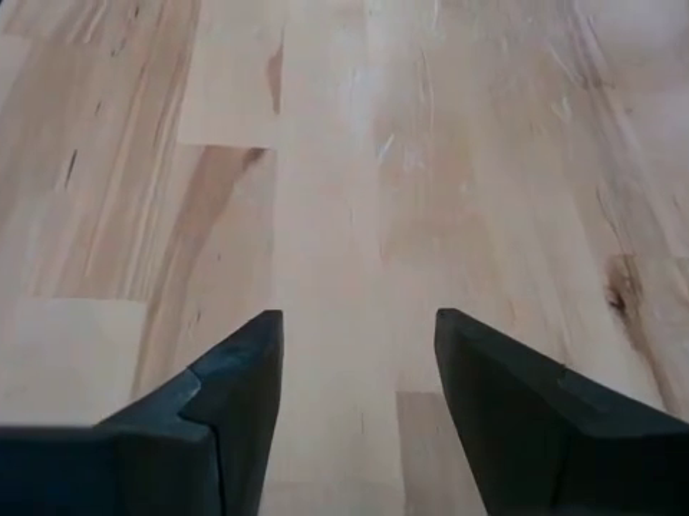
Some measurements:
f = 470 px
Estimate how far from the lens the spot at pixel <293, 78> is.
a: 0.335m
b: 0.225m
b: 0.225m
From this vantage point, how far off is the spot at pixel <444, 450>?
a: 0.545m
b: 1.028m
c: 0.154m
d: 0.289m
c: 0.154m
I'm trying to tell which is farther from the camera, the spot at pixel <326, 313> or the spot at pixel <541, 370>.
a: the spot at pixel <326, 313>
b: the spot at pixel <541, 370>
a: the spot at pixel <326, 313>
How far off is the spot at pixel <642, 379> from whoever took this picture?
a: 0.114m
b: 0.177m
b: 0.177m
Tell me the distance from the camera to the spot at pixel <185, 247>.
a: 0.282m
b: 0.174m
b: 0.174m
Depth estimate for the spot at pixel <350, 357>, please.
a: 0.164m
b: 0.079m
a: 0.164m
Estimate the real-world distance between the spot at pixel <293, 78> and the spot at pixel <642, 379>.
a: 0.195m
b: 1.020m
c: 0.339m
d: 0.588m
a: 0.195m
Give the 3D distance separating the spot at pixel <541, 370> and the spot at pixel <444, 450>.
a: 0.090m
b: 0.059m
a: 0.090m
